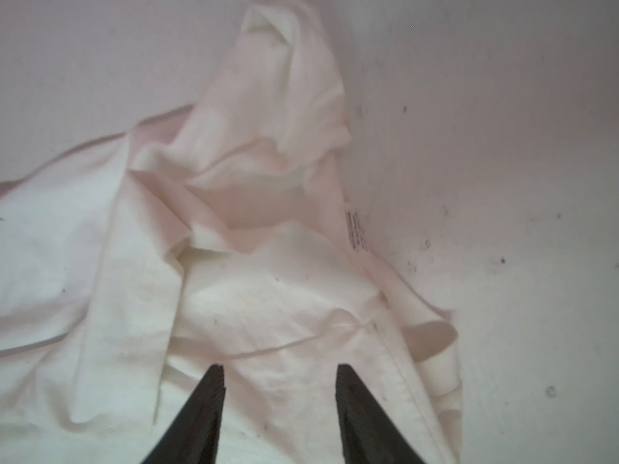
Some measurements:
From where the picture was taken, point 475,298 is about 16 cm away.
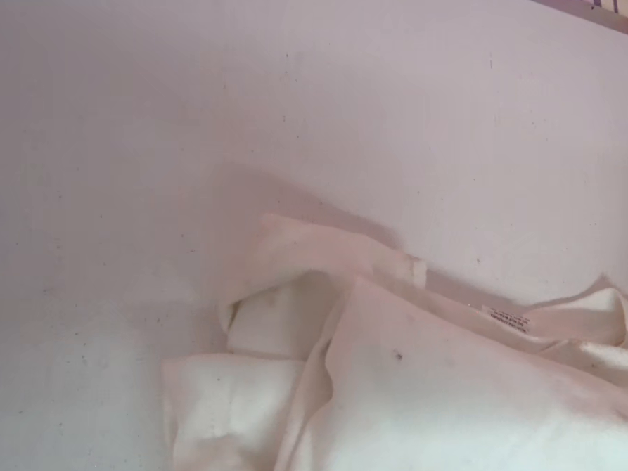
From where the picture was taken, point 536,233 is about 24 cm away.
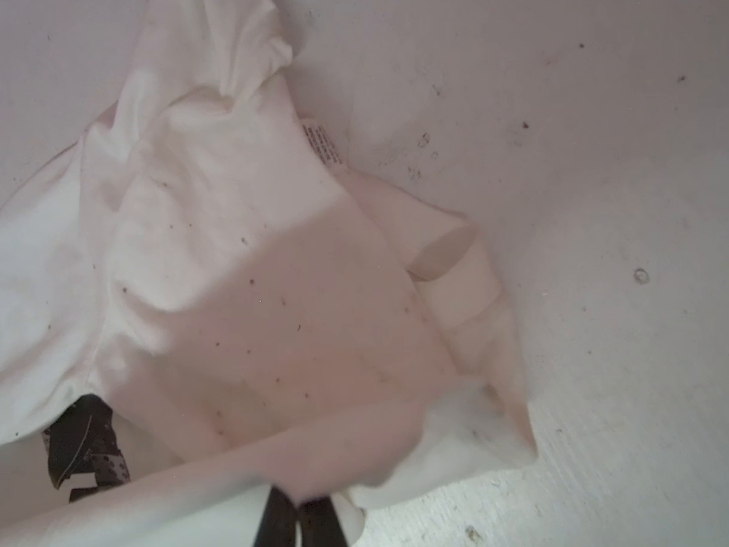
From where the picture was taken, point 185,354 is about 20 cm away.
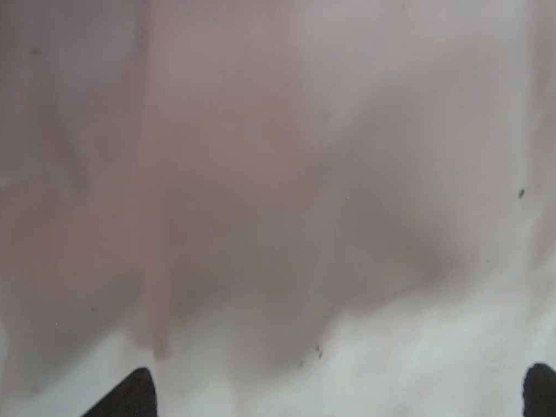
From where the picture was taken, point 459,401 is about 13 cm away.
